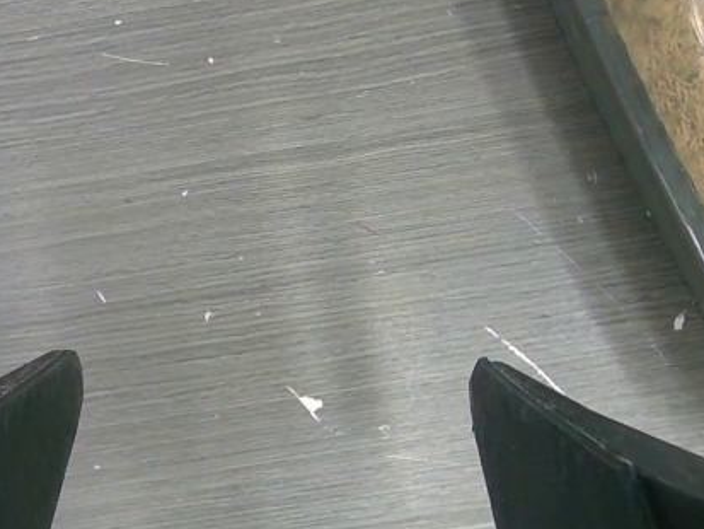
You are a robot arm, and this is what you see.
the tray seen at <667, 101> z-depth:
28.9 centimeters
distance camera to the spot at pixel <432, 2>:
36.2 centimeters
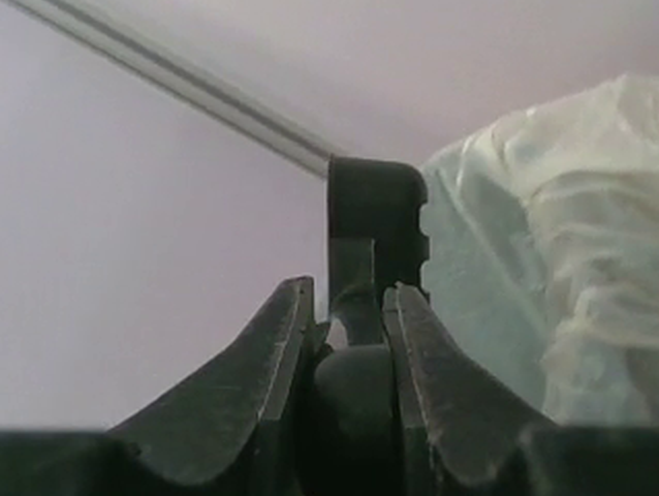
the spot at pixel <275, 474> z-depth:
7.8 centimeters
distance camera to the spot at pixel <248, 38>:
68.2 centimeters
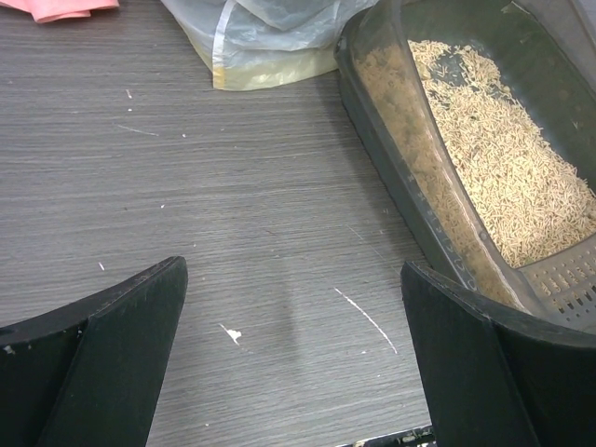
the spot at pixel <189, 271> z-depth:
30.7 centimeters
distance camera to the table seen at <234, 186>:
33.8 centimeters
